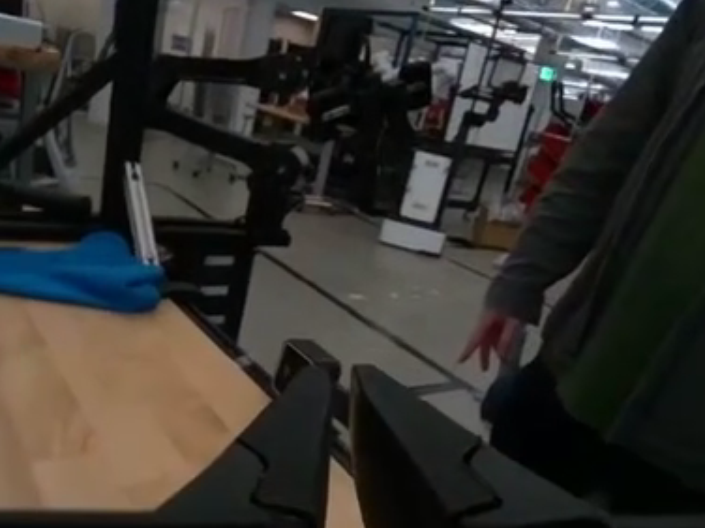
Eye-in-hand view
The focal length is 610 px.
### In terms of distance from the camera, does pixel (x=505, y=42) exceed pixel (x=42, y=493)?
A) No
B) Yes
B)

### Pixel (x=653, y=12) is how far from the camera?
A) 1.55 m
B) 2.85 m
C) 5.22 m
C)

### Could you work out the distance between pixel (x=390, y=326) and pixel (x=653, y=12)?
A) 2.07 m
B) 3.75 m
B)

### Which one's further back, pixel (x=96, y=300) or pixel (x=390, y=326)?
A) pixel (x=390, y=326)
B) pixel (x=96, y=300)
A)

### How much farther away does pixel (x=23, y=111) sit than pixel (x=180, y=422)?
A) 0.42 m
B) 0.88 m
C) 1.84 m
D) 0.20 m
C)

